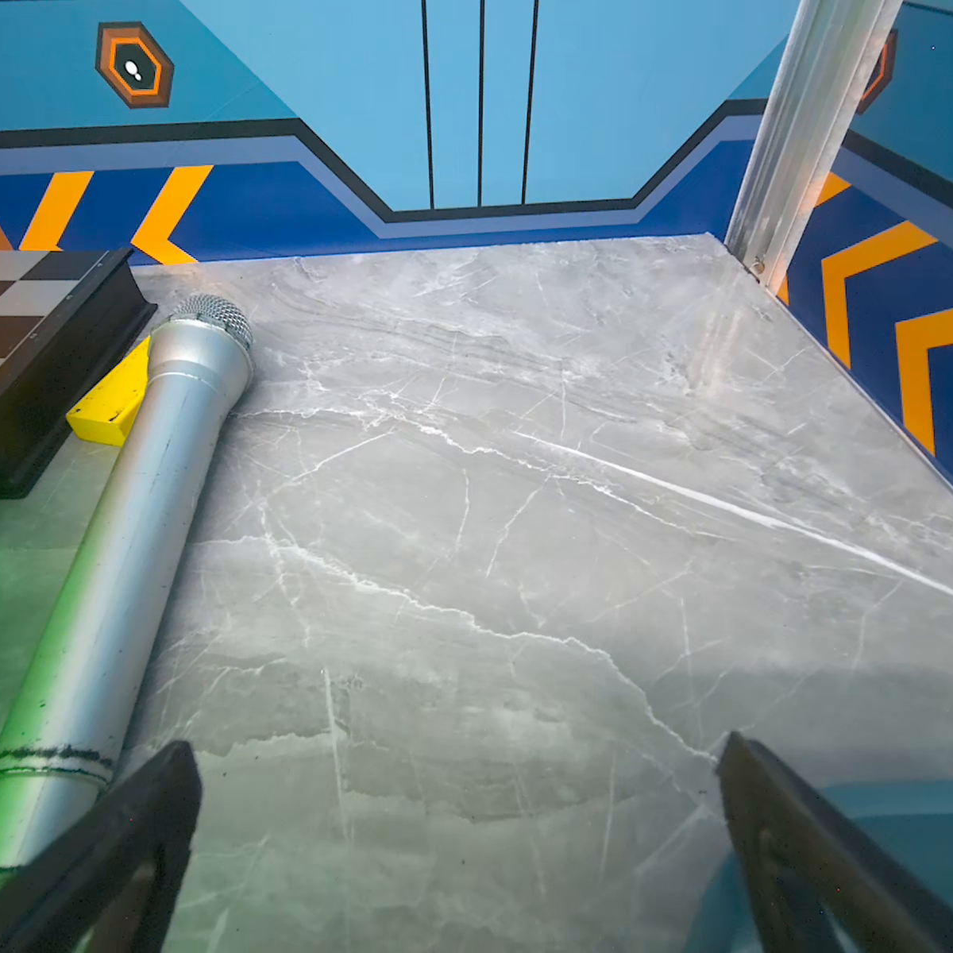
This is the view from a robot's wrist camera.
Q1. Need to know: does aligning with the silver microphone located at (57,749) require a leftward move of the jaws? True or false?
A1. True

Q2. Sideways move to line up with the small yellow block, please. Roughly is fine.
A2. Left by 7 inches

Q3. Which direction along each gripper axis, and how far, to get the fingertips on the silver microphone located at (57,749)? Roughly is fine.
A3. Left by 4 inches, down by 2 inches, forward by 1 inch

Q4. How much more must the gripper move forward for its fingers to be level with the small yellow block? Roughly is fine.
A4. 7 inches

